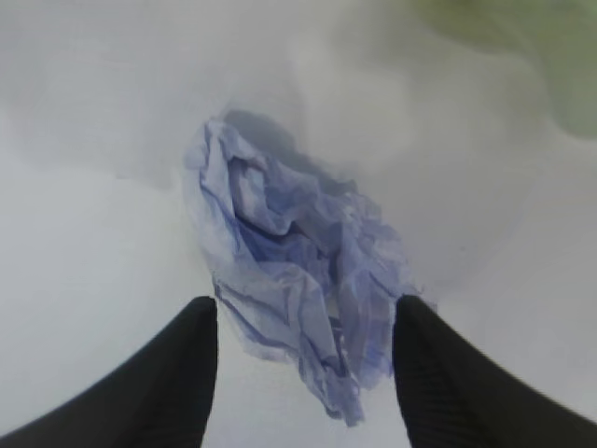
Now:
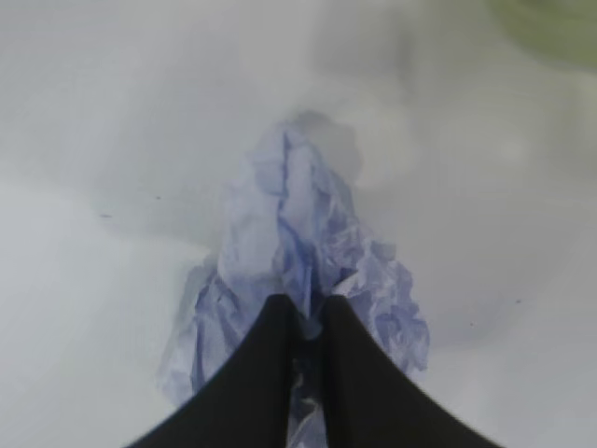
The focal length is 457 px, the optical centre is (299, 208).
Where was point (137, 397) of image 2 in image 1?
[143, 331]
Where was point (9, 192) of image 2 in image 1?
[38, 162]
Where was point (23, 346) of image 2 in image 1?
[49, 288]
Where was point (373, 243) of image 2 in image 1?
[331, 200]
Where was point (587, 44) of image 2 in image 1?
[499, 38]
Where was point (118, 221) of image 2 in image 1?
[124, 185]
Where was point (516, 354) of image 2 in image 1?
[455, 295]
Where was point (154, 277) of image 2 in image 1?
[154, 231]
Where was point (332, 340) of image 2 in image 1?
on the gripper
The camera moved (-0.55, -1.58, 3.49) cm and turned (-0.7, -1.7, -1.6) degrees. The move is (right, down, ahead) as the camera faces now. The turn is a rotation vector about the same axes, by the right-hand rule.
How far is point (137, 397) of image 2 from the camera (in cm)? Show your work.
In image 1: (143, 331)
Lens distortion: small
Without the rotation = (143, 331) rotated by (0.7, 1.7, 1.6) degrees = (155, 320)
Disparity in y = 320 - 397 = -77 px
Pixels from centre = 320 - 208 = 112 px
Depth = (focal length * move down - pixels from centre * move ahead) / disparity = (457 * (-1.58) - 112 * 3.49) / (-77) = (-722.06 - 390.88) / (-77) = -1112.94 / (-77) = 14.5 cm
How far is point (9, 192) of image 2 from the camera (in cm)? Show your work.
In image 1: (38, 162)
Lens distortion: small
Without the rotation = (38, 162) rotated by (0.7, 1.7, 1.6) degrees = (57, 150)
Disparity in x = 57 - 9 = 48 px
Pixels from centre = 57 - 299 = -242 px
Depth = (focal length * move right - pixels from centre * move ahead) / disparity = (457 * (-0.55) - (-242) * 3.49) / 48 = (-251.35 - (-844.58)) / 48 = 593.23 / 48 = 12.4 cm
